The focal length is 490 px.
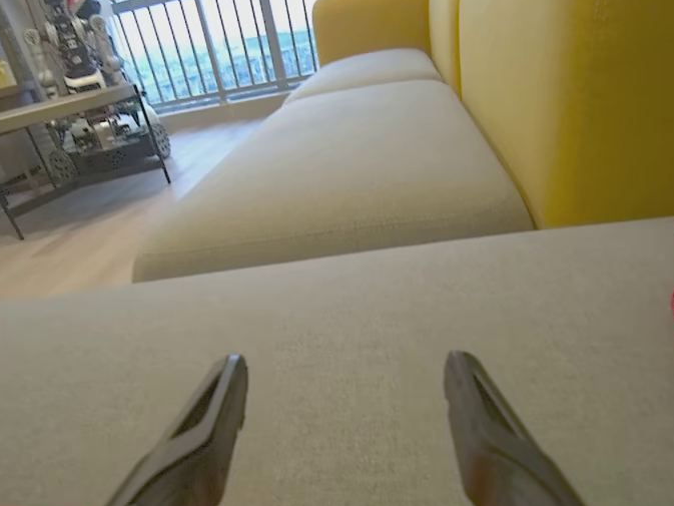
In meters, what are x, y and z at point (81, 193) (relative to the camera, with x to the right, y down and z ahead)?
(-1.312, -0.301, 2.567)

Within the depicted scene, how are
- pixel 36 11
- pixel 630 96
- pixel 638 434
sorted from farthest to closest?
pixel 36 11
pixel 630 96
pixel 638 434

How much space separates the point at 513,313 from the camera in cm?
31.7

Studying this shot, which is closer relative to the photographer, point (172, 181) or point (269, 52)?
point (172, 181)

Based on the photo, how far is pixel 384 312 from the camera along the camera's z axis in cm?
34.5

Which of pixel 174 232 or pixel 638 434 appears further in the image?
pixel 174 232

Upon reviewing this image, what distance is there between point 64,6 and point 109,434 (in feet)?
10.080

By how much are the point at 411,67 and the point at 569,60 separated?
4.352 ft

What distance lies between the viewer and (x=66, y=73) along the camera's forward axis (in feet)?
8.906

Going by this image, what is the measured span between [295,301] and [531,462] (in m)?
0.314

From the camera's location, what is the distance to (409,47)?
2.540m

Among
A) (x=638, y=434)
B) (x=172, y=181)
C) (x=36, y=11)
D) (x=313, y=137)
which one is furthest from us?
(x=36, y=11)

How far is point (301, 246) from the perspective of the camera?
0.666 metres

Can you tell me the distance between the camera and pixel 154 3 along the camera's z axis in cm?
375.3

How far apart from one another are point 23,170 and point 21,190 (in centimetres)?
11.5

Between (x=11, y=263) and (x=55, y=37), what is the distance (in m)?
1.462

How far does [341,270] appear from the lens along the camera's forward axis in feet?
1.399

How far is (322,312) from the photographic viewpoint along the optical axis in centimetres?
36.1

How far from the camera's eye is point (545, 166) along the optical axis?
1.989 ft

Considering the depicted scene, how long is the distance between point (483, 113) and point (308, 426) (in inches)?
35.62

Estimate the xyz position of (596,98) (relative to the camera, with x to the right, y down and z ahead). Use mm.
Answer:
(265, -157, 517)

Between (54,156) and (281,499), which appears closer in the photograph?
(281,499)

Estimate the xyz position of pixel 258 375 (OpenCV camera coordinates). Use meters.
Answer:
(-0.048, 0.076, 0.305)
